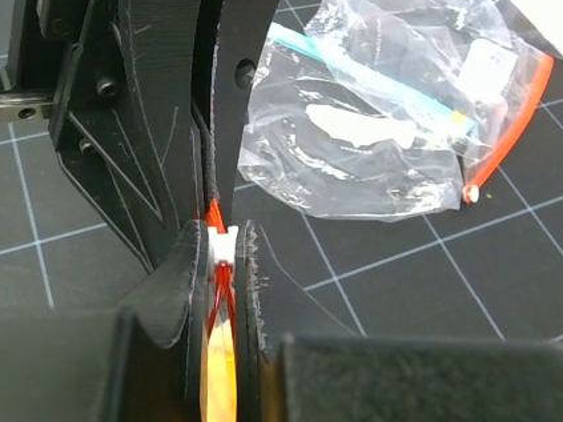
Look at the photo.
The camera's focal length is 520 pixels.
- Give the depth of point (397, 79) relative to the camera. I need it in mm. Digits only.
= 520
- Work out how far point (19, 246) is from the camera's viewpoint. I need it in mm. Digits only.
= 390
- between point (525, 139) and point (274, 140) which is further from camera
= point (525, 139)
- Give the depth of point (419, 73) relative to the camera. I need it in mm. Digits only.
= 529
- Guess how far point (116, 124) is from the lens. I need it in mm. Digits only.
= 163
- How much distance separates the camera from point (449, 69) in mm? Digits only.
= 544
